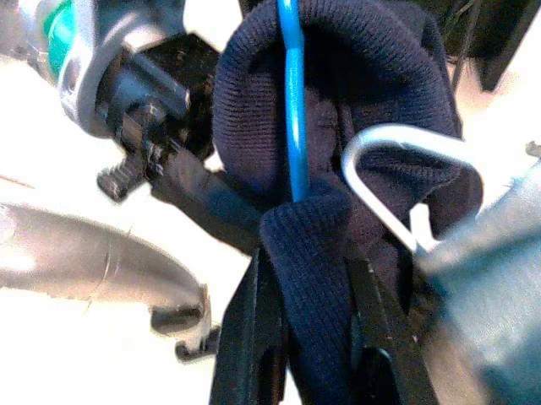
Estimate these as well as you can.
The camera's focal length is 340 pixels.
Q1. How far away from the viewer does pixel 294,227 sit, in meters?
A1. Pixel 294,227 has a depth from the camera of 0.071 meters.

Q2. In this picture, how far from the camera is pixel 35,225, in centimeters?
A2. The depth of pixel 35,225 is 33.6 centimeters.

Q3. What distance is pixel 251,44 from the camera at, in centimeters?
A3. Looking through the camera, pixel 251,44 is about 8.7 centimeters away.

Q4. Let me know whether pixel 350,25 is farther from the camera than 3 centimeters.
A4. yes

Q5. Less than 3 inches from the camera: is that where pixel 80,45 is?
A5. no

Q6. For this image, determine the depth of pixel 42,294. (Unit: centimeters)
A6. In this image, the depth of pixel 42,294 is roughly 35.1 centimeters.

